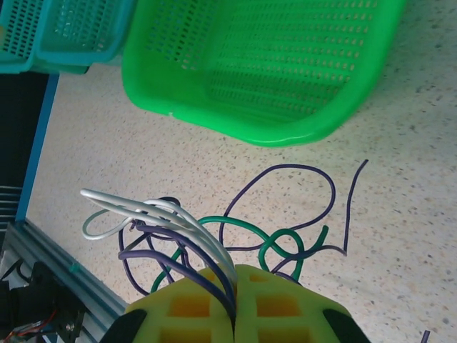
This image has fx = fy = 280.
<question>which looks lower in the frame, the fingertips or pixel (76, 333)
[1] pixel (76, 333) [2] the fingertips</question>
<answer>1</answer>
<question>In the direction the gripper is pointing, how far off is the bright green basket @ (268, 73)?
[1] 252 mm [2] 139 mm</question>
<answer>1</answer>
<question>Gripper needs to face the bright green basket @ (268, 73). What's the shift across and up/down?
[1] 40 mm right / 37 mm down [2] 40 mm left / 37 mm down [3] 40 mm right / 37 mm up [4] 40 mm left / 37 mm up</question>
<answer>3</answer>
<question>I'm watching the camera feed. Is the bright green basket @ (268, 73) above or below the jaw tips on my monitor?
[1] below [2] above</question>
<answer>2</answer>
